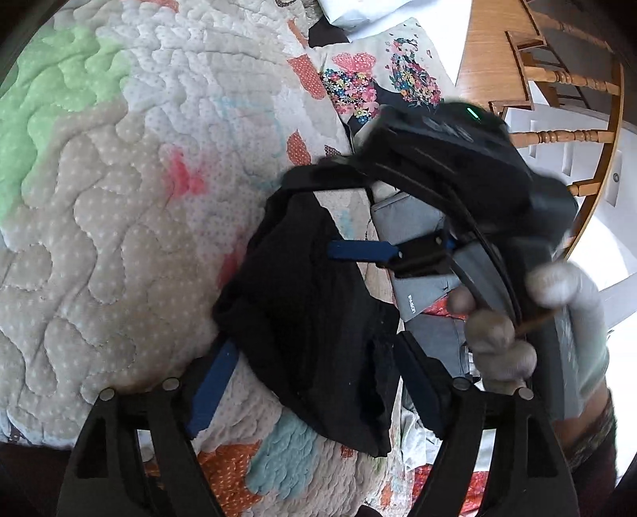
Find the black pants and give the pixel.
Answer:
(311,318)

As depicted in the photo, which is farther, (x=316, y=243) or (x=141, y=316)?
(x=316, y=243)

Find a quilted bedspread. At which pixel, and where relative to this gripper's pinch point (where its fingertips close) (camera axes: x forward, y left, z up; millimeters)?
(119, 198), offset (-64, 74, 61)

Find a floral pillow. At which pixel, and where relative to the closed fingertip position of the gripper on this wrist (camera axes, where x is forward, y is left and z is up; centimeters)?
[382,80], offset (22.2, -12.4, 39.1)

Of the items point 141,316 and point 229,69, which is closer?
point 141,316

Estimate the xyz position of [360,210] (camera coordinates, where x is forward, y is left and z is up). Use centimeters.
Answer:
(45.9, -8.5, 11.1)

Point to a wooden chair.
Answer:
(557, 80)

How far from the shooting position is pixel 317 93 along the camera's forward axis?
1.070 feet

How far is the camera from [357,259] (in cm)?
20.3

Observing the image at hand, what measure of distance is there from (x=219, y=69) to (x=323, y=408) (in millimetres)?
268

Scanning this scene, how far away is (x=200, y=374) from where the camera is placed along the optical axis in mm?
80

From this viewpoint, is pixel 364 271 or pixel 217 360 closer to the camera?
pixel 217 360

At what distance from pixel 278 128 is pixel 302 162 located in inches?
2.23

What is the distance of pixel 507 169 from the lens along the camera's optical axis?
8.7 cm

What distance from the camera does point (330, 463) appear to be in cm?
18.4

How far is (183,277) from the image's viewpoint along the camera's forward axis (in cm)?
9.3

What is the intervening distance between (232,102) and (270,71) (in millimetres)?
112

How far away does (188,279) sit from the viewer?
0.095m

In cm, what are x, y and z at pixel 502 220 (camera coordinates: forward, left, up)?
(9.9, -9.6, 2.4)

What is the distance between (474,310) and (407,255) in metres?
0.079

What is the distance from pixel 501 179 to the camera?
9.1cm
